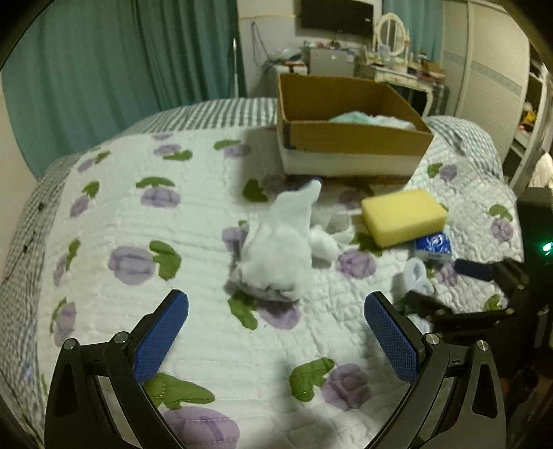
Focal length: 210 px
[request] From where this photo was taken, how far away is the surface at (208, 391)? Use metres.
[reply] Looks like 0.109 m.
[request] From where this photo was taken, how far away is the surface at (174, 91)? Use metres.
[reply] Looks like 1.628 m.
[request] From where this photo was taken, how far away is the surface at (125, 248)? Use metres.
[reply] Looks like 0.166 m.
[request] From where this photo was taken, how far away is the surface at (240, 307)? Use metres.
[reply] Looks like 0.180 m.
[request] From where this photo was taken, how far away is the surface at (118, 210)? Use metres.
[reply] Looks like 0.199 m.
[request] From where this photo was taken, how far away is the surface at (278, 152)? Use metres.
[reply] Looks like 0.351 m.
